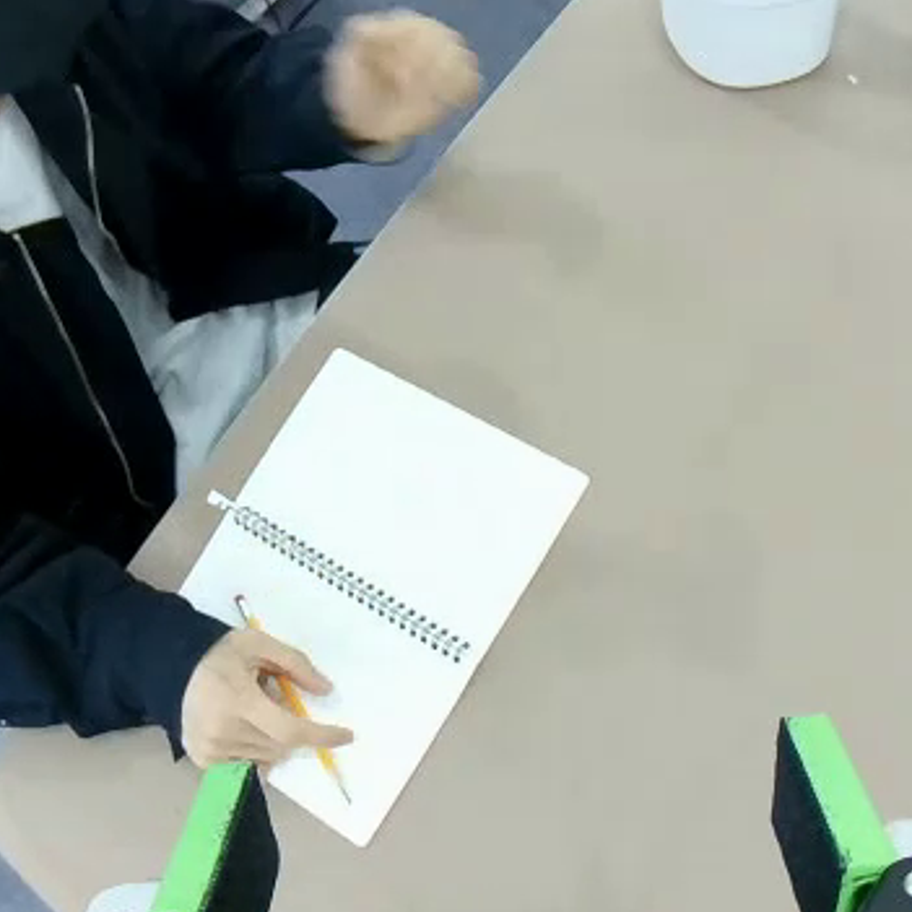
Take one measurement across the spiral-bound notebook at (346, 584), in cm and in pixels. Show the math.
True span ≈ 21.0 cm
Edge pixels: (214, 504), (479, 664)
Apparent span = √((479 - 214)² + (664 - 504)²) = 310 px
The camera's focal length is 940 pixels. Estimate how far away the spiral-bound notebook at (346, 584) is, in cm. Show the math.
Distance = focal length · true span / apparent span = 940 · 21.0 / 310 = 63.7 cm
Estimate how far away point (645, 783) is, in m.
0.550
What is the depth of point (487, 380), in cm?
65.8
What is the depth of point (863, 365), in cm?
64.4
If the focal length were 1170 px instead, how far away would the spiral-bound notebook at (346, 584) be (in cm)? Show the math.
Distance = focal length · true span / apparent span = 1170 · 21.0 / 310 = 79.3 cm
